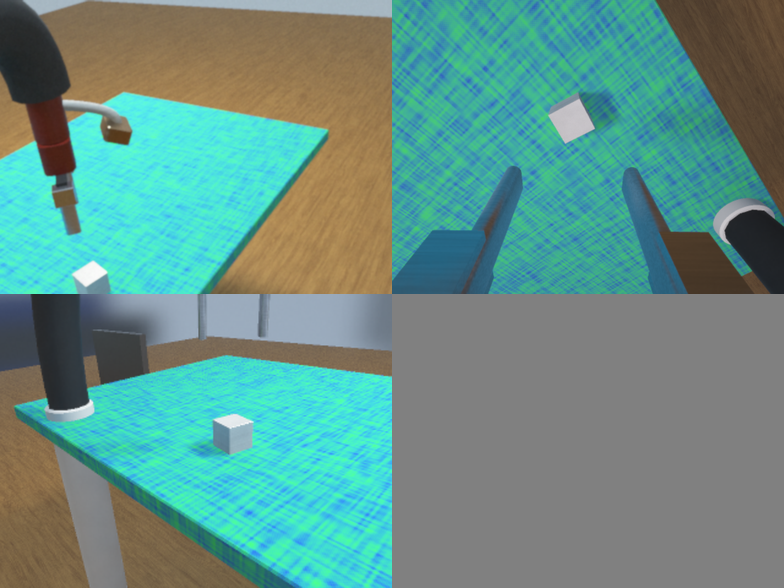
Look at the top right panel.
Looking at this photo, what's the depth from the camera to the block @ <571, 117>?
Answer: 0.236 meters from the camera.
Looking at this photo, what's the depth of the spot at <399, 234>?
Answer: 0.340 meters from the camera.
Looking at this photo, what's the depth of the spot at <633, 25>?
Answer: 0.237 meters from the camera.
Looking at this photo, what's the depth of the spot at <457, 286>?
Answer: 0.062 meters from the camera.
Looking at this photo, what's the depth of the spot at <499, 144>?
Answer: 0.286 meters from the camera.
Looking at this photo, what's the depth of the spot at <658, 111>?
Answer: 0.284 meters from the camera.
